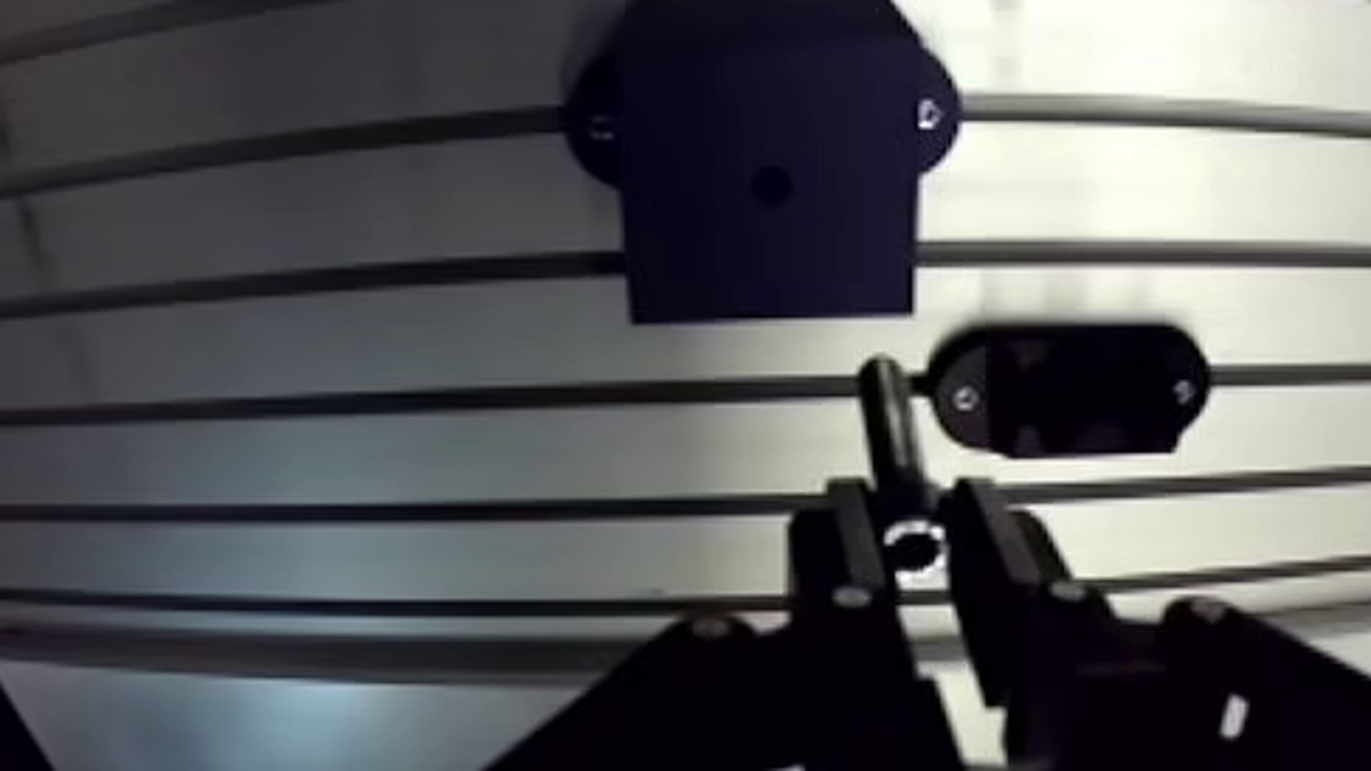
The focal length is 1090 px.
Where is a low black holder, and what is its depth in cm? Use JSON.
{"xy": [764, 108], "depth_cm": 25.1}
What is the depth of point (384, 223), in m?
0.34
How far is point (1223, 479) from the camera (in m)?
0.40
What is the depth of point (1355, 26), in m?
0.30
